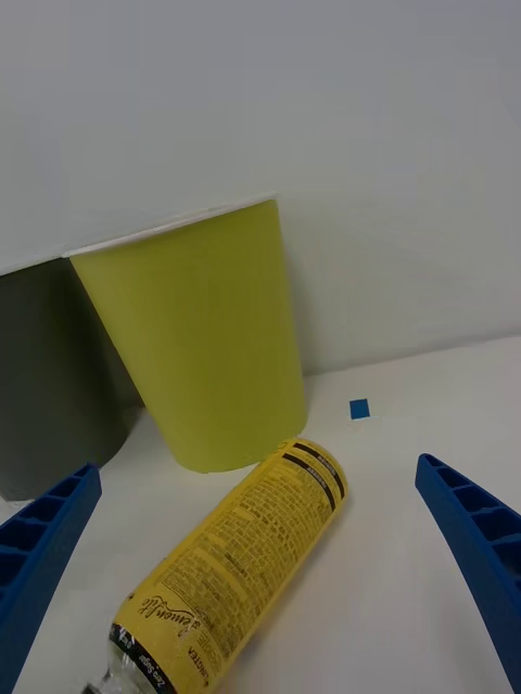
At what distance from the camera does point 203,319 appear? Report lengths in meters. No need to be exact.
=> 0.34
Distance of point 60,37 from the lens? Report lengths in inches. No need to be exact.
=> 17
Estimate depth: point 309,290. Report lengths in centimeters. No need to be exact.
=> 50
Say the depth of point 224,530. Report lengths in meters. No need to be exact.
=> 0.24
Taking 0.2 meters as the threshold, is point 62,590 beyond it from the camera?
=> yes
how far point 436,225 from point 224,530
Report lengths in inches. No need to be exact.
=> 15
